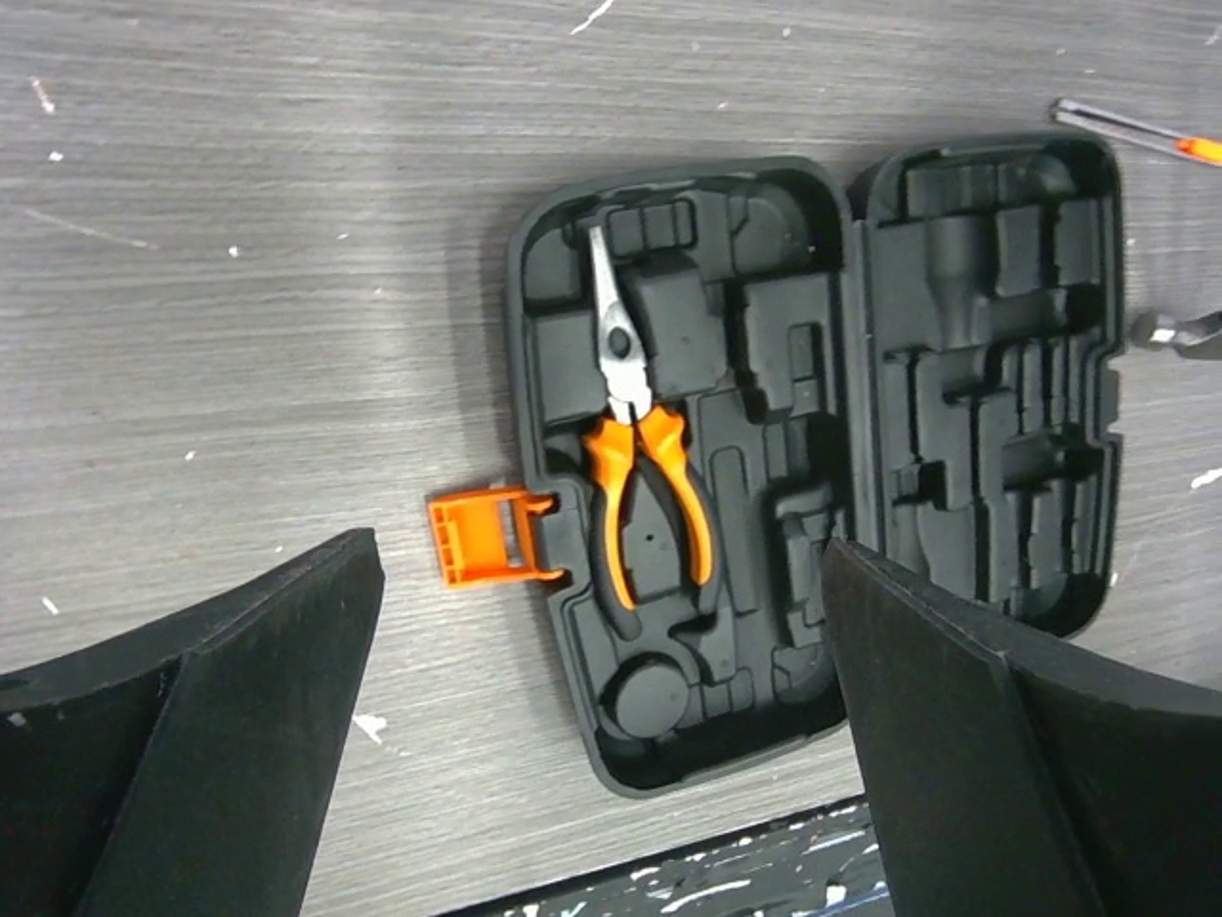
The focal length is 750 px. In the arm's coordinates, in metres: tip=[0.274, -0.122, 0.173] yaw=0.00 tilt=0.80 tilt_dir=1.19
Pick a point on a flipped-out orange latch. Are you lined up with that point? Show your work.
Flipped-out orange latch: pixel (468, 520)
Spot straight below the gripper: (458, 448)
Error right in the picture ≈ 0.002 m
Error up in the picture ≈ -0.028 m
Picture right, in the arm's axes = (cos(yaw), sin(yaw)) = (cos(0.00), sin(0.00)) = (1.000, 0.000)
Picture up, in the arm's axes = (-sin(yaw), cos(yaw)) = (0.000, 1.000)
Move = error right · picture right + error up · picture up = 0.002 · (1.000, 0.000) + (-0.028) · (0.000, 1.000) = (0.002, -0.028) m
Target = tip + move = (0.274, -0.122) + (0.002, -0.028) = (0.276, -0.150) m
Distance to move = √(0.002² + (-0.028)²) = 0.028 m
Lined up (within 0.02 m)? 0.028 ≥ 0.02, so no
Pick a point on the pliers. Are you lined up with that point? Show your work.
Pliers: pixel (659, 425)
Spot straight below the gripper: (458, 448)
Error right in the picture ≈ 0.073 m
Error up in the picture ≈ 0.010 m
Picture right, in the arm's axes = (cos(yaw), sin(yaw)) = (cos(0.00), sin(0.00)) = (1.000, 0.000)
Picture up, in the arm's axes = (-sin(yaw), cos(yaw)) = (0.000, 1.000)
Move = error right · picture right + error up · picture up = 0.073 · (1.000, 0.000) + 0.010 · (0.000, 1.000) = (0.073, 0.010) m
Target = tip + move = (0.274, -0.122) + (0.073, 0.010) = (0.347, -0.112) m
Distance to move = √(0.073² + 0.010²) = 0.074 m
Lined up (within 0.02 m)? 0.074 ≥ 0.02, so no
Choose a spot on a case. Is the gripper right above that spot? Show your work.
Case: pixel (881, 354)
Spot straight below the gripper: (458, 448)
Error right in the picture ≈ 0.171 m
Error up in the picture ≈ 0.039 m
Picture right, in the arm's axes = (cos(yaw), sin(yaw)) = (cos(0.00), sin(0.00)) = (1.000, 0.000)
Picture up, in the arm's axes = (-sin(yaw), cos(yaw)) = (0.000, 1.000)
Move = error right · picture right + error up · picture up = 0.171 · (1.000, 0.000) + 0.039 · (0.000, 1.000) = (0.171, 0.039) m
Target = tip + move = (0.274, -0.122) + (0.171, 0.039) = (0.445, -0.083) m
Distance to move = √(0.171² + 0.039²) = 0.175 m
Lined up (within 0.02 m)? 0.175 ≥ 0.02, so no
